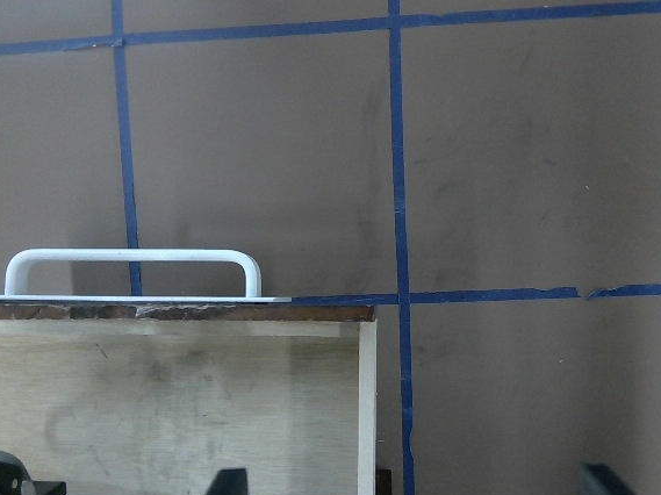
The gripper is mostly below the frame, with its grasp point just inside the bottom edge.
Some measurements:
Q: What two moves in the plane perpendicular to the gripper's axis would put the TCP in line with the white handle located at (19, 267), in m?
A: 0.241m left; 0.048m up
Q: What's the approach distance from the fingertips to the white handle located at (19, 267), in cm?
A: 19.7cm
